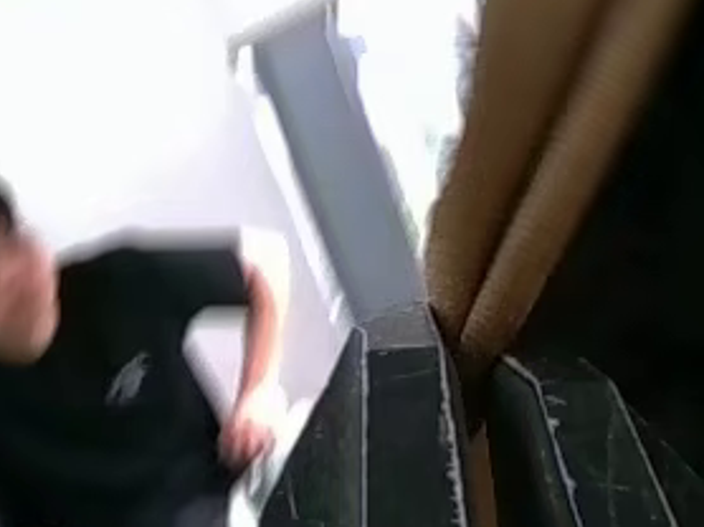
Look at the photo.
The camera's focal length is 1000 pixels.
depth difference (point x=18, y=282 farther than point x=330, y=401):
99.0cm
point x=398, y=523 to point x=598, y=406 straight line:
2.3cm
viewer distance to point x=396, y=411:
8.0cm
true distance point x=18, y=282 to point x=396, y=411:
105.7cm
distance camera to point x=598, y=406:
8.2cm
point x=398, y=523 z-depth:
6.8cm
